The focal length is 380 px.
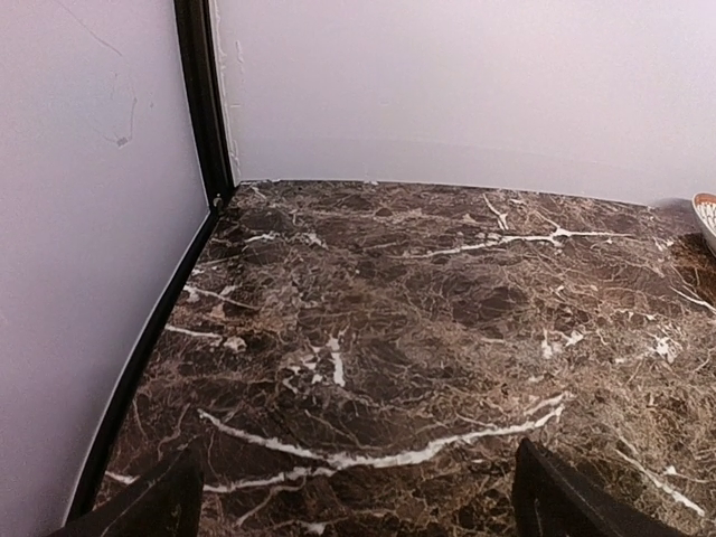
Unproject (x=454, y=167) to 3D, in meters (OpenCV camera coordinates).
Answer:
(0.129, -0.125, 0.445)

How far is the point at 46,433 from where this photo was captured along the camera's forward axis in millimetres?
174

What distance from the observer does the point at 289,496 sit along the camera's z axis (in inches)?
6.86

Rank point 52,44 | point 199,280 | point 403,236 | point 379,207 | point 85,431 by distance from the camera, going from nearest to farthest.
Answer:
point 52,44 → point 85,431 → point 199,280 → point 403,236 → point 379,207

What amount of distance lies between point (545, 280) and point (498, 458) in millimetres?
171

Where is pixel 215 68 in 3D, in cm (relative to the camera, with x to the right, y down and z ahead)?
(-15.1, -22.8, 37.6)

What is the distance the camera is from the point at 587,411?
0.666 feet

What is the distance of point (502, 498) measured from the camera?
168mm

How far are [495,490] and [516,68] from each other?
0.404 m

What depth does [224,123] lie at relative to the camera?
0.425 meters

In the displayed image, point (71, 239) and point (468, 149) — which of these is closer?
point (71, 239)

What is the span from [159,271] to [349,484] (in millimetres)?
269

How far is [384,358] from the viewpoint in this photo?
245mm

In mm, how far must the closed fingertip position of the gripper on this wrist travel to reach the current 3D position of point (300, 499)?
106

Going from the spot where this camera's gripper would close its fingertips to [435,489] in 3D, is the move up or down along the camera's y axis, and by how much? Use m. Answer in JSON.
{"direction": "down", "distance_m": 0.061}

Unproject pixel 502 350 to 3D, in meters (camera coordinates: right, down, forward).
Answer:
(0.106, 0.055, 0.246)

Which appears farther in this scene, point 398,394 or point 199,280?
point 199,280

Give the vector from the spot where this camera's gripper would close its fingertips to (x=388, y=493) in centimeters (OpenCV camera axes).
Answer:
(1.8, 6.2, 8.3)

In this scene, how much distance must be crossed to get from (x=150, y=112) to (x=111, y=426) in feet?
0.892

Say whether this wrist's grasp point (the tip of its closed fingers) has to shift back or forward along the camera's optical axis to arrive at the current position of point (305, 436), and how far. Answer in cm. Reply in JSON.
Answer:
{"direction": "forward", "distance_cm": 10.9}

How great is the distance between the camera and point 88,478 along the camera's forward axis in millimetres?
182

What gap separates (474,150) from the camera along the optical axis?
42.8 cm

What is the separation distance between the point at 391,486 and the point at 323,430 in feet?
0.165

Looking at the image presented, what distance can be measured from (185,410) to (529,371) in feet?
0.733

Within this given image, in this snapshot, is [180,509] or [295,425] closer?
[180,509]

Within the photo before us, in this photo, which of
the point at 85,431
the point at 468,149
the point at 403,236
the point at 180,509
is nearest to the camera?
the point at 180,509

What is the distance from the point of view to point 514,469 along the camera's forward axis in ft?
0.591
